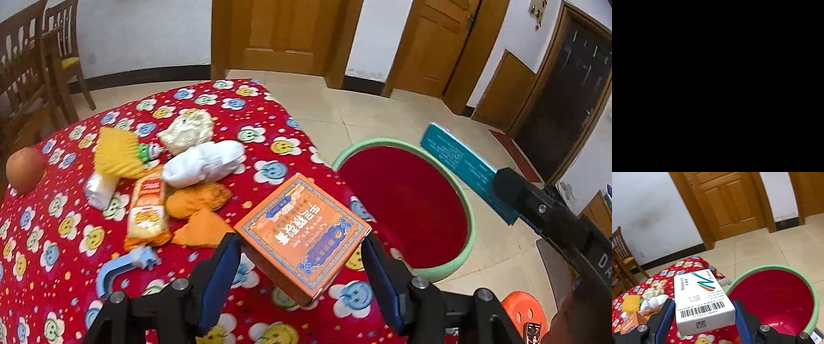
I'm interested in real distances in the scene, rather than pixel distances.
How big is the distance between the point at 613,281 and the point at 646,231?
0.992 m

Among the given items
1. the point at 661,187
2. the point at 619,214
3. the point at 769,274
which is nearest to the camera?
the point at 769,274

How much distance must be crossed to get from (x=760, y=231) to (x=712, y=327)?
1.821 metres

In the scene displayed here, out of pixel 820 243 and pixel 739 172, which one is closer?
pixel 820 243

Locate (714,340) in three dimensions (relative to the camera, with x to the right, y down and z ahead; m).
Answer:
(-0.003, 0.141, 0.203)

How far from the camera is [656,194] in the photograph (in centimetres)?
150.6

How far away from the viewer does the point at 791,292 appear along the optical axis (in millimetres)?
329

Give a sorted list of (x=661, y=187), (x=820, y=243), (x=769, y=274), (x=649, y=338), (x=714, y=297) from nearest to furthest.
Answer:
(x=649, y=338) < (x=714, y=297) < (x=769, y=274) < (x=820, y=243) < (x=661, y=187)

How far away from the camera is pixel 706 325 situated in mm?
98

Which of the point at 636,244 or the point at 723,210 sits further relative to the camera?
the point at 636,244

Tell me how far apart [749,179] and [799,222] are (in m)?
0.851

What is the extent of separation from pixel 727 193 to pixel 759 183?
46.0cm

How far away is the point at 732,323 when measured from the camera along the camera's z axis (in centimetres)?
10.5

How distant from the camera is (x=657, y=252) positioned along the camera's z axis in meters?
2.020

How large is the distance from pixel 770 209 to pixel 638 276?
2306 millimetres

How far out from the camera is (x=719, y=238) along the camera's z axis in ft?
6.565

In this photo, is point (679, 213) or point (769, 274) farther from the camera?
point (679, 213)

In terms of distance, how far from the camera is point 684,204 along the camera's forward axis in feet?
5.176

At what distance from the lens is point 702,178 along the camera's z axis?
5.105ft

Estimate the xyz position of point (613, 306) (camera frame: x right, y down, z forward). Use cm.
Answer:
(-46.5, 21.4, 44.4)

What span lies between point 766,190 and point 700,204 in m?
0.892

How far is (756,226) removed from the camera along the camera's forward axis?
5.999ft

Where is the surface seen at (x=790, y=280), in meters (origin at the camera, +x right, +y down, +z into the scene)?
(0.189, 0.055, 0.315)
